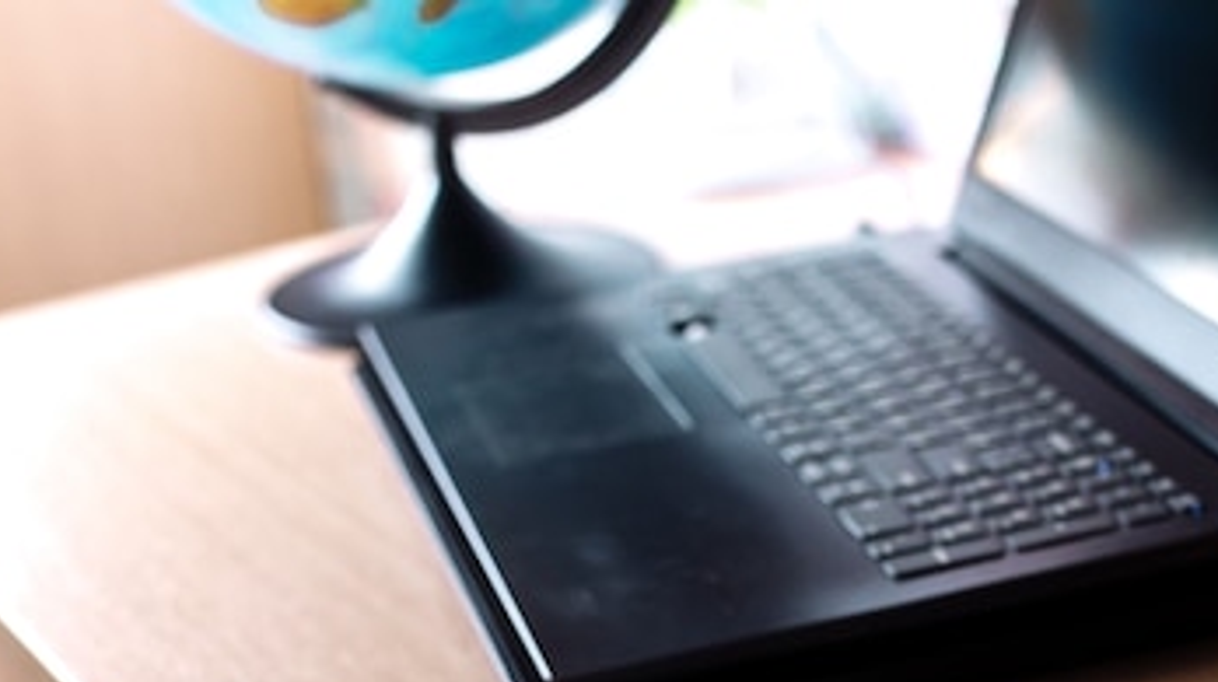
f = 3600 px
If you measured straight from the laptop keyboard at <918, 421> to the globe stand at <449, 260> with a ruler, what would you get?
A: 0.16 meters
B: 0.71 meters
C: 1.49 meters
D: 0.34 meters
D: 0.34 meters
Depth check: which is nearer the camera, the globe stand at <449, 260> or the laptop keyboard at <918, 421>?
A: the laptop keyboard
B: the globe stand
A: the laptop keyboard
